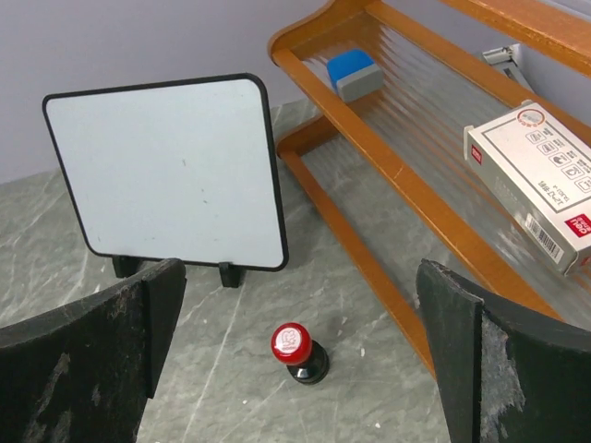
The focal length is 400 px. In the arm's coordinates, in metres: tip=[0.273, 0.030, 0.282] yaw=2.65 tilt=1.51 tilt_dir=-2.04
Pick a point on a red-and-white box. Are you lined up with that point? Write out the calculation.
Red-and-white box: at (586, 216)
Spot straight below the gripper: (381, 414)
Error right in the picture ≈ 0.145 m
Error up in the picture ≈ 0.065 m
Picture right, in the arm's axes = (cos(yaw), sin(yaw)) = (cos(2.65), sin(2.65)) = (-0.882, 0.472)
Picture up, in the arm's axes = (-sin(yaw), cos(yaw)) = (-0.472, -0.882)
Move = error right * picture right + error up * picture up = 0.145 * (-0.882, 0.472) + 0.065 * (-0.472, -0.882) = (-0.159, 0.011) m
Goal = tip + move = (0.273, 0.030) + (-0.159, 0.011) = (0.114, 0.041) m
Length of the move = sqrt((-0.159)^2 + 0.011^2) = 0.159 m
Lined up (within 0.02 m)? 0.159 >= 0.02, so no
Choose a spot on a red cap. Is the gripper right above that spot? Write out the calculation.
Red cap: at (290, 341)
Spot straight below the gripper: (381, 414)
Error right in the picture ≈ -0.066 m
Error up in the picture ≈ 0.046 m
Picture right, in the arm's axes = (cos(yaw), sin(yaw)) = (cos(2.65), sin(2.65)) = (-0.882, 0.472)
Picture up, in the arm's axes = (-sin(yaw), cos(yaw)) = (-0.472, -0.882)
Move = error right * picture right + error up * picture up = -0.066 * (-0.882, 0.472) + 0.046 * (-0.472, -0.882) = (0.037, -0.072) m
Goal = tip + move = (0.273, 0.030) + (0.037, -0.072) = (0.310, -0.042) m
Length of the move = sqrt(0.037^2 + (-0.072)^2) = 0.081 m
Lined up (within 0.02 m)? 0.081 >= 0.02, so no
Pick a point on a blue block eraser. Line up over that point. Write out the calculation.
Blue block eraser: at (355, 74)
Spot straight below the gripper: (381, 414)
Error right in the picture ≈ 0.019 m (as if seen from straight overhead; perspective puts the point's pixel left of the landing spot)
Error up in the picture ≈ 0.260 m
Picture right, in the arm's axes = (cos(yaw), sin(yaw)) = (cos(2.65), sin(2.65)) = (-0.882, 0.472)
Picture up, in the arm's axes = (-sin(yaw), cos(yaw)) = (-0.472, -0.882)
Move = error right * picture right + error up * picture up = 0.019 * (-0.882, 0.472) + 0.260 * (-0.472, -0.882) = (-0.139, -0.220) m
Goal = tip + move = (0.273, 0.030) + (-0.139, -0.220) = (0.134, -0.190) m
Length of the move = sqrt((-0.139)^2 + (-0.220)^2) = 0.260 m
Lined up before moving (within 0.02 m)? 0.260 >= 0.02, so no
